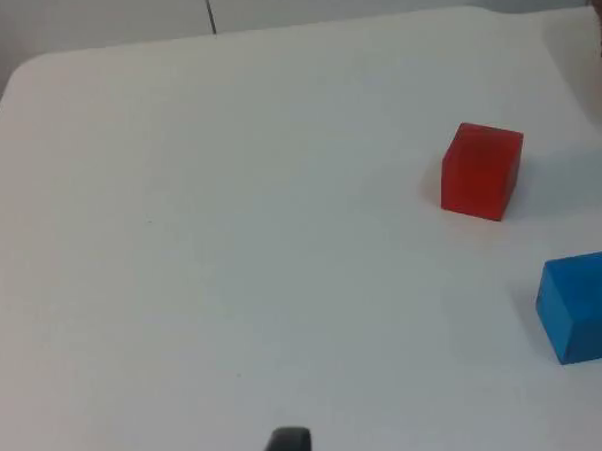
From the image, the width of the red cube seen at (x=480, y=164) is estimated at 58 mm.
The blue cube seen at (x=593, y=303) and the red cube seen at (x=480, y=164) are 142 mm apart.
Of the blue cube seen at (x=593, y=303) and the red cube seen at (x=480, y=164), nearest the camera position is the blue cube.
